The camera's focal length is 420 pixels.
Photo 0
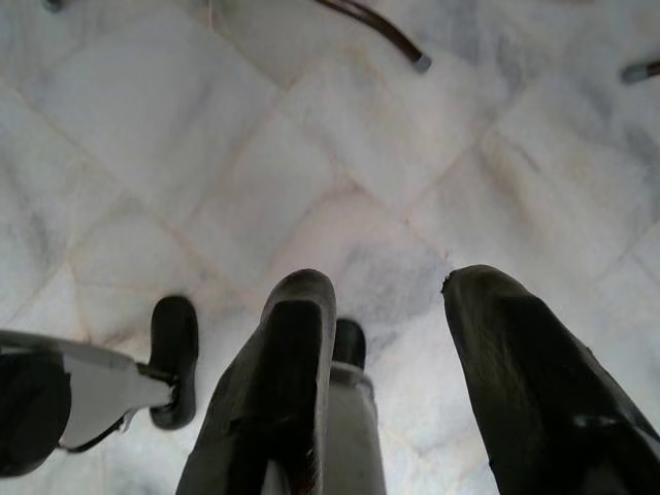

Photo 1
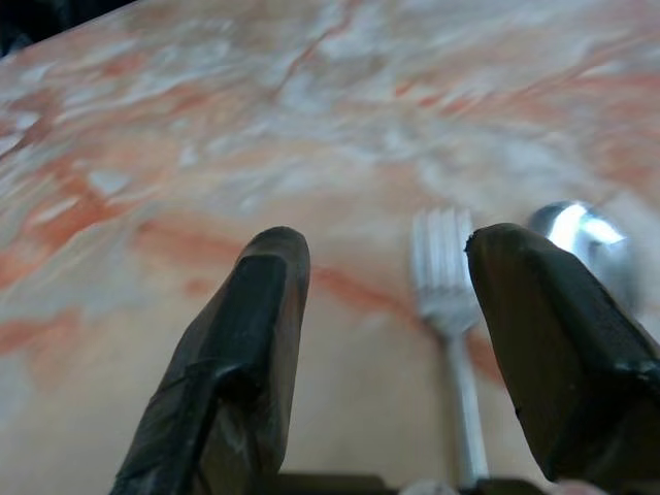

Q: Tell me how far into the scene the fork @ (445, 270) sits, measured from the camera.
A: 0.172m
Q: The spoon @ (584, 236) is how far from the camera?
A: 0.146m
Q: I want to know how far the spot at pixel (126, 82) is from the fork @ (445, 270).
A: 0.323m
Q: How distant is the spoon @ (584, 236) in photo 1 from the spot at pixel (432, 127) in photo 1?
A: 0.127m
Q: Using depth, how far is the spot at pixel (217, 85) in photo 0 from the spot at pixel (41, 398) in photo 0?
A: 0.547m
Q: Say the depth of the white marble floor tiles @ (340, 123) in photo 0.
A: 0.678m
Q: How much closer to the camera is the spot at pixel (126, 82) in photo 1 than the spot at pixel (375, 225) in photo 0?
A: 0.305m
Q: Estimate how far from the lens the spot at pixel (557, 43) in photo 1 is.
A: 0.308m
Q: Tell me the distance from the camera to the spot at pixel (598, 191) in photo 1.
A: 0.197m
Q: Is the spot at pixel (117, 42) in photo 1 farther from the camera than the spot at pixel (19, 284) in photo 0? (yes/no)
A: no
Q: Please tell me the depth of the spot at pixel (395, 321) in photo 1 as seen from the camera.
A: 0.159m
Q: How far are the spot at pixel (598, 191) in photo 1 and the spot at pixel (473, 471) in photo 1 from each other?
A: 0.148m
